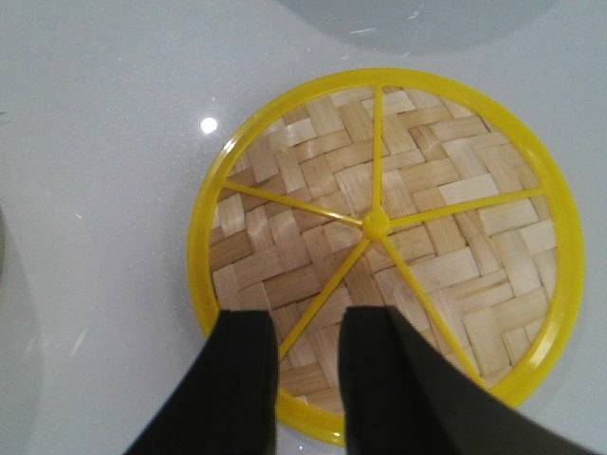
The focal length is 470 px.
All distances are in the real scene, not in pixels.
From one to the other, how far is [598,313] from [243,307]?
0.650 feet

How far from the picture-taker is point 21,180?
320 millimetres

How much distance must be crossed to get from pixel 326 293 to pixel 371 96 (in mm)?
124

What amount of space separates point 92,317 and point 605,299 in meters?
0.301

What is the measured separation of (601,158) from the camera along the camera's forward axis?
0.285 metres

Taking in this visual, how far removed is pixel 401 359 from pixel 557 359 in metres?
0.192

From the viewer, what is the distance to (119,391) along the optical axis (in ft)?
0.909

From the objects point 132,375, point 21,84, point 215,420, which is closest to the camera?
point 215,420

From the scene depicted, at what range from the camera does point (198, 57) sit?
1.093ft

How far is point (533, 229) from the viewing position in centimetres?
25.3

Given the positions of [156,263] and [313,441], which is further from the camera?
[156,263]

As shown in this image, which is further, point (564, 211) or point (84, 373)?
point (84, 373)

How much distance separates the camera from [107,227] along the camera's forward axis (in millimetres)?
305

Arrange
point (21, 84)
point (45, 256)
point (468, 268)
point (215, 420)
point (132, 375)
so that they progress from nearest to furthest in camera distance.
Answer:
point (215, 420)
point (468, 268)
point (132, 375)
point (45, 256)
point (21, 84)

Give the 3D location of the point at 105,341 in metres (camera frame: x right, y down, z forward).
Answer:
(-0.118, 0.076, 0.286)

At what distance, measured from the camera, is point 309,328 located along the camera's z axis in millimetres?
246

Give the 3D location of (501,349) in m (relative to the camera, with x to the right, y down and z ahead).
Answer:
(0.102, 0.068, 0.241)

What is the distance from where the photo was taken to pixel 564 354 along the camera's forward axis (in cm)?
26.0

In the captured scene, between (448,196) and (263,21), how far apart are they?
187 mm

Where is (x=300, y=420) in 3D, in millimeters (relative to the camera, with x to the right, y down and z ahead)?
(0, 107, 247)

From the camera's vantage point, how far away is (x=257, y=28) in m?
0.334

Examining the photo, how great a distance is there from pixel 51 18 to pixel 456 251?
0.336 meters
